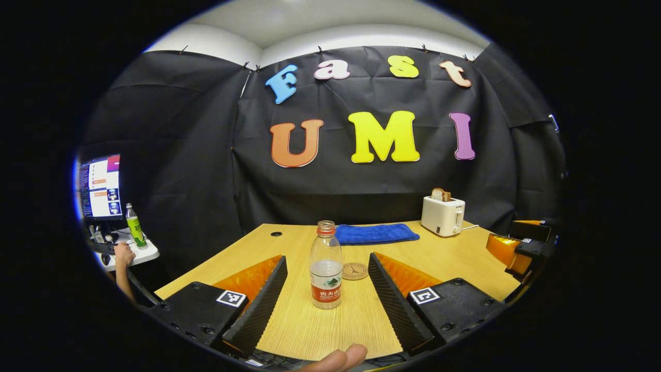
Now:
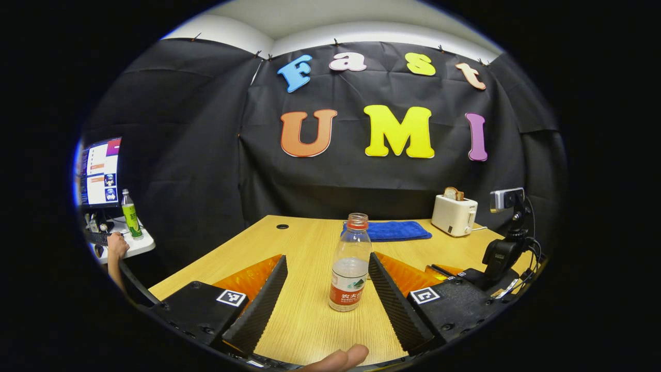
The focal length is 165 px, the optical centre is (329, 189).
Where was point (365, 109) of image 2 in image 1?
[350, 117]
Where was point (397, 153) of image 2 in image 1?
[383, 158]
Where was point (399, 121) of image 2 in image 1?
[383, 126]
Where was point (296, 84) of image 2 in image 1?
[283, 95]
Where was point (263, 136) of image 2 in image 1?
[254, 148]
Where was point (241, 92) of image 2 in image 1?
[231, 105]
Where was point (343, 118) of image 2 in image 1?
[329, 127]
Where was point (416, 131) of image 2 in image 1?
[400, 135]
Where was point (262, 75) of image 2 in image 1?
[251, 87]
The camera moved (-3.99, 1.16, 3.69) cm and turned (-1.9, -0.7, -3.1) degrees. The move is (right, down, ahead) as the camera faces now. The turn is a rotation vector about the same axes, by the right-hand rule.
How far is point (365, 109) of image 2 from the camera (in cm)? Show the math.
Match in image 1: (350, 117)
Lens distortion: too large to triangulate
Depth by eye ≈ 68.4 cm
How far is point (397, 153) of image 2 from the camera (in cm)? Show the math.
Match in image 1: (383, 158)
Lens distortion: too large to triangulate
Depth by eye ≈ 67.6 cm
